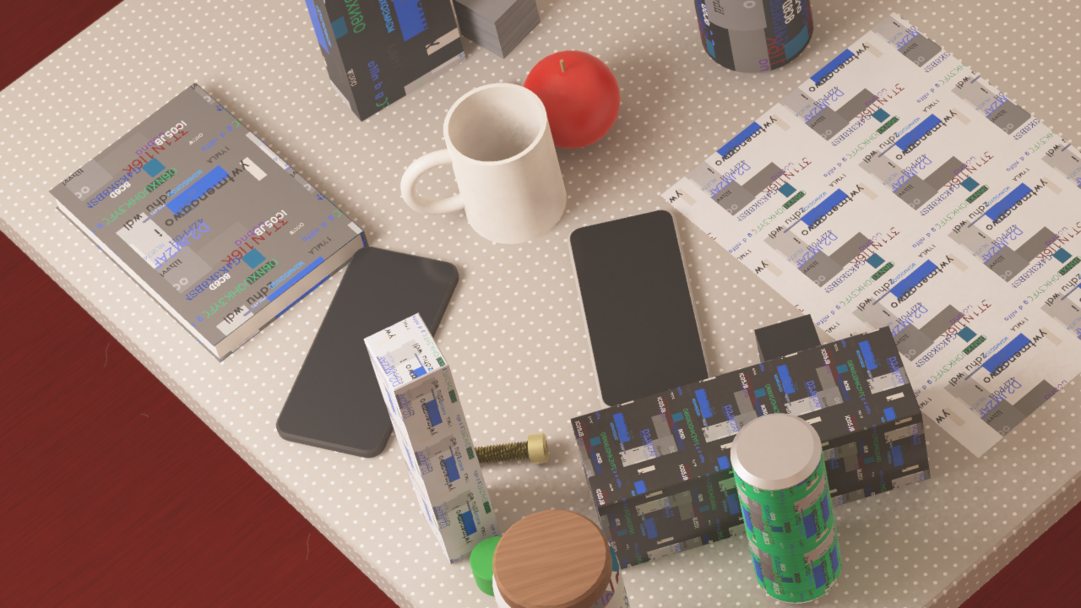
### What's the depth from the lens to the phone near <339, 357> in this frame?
2.47m

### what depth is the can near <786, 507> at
2.22m

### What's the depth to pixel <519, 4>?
2.58m

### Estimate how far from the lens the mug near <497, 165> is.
2.44m

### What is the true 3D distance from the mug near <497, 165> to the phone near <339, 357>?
0.16m

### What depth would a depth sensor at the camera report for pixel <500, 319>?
2.47m

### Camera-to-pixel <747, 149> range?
2.52m

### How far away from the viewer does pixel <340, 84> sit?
2.58m

